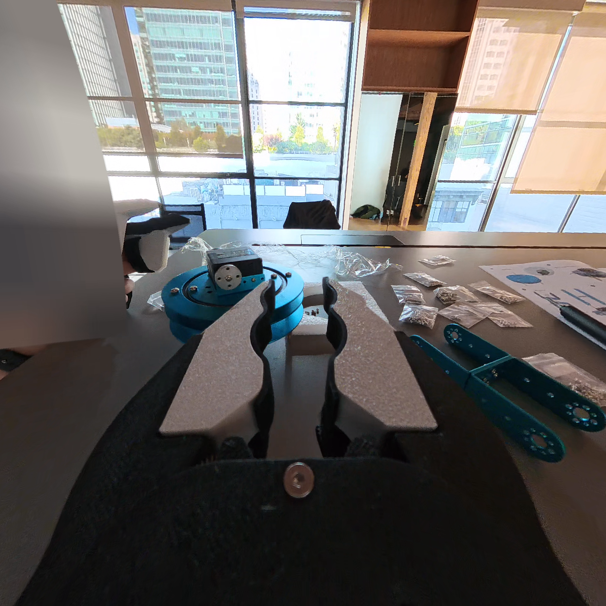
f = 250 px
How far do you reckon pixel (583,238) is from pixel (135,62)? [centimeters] Around 410.7 cm, point to point.
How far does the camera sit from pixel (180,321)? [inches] Approximately 7.3 in.
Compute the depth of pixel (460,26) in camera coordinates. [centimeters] Its depth is about 241.3 cm.
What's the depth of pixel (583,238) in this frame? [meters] Roughly 0.713 m from the viewpoint.
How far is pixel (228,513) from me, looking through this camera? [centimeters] 4.6 cm.
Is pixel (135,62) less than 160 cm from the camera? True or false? False.
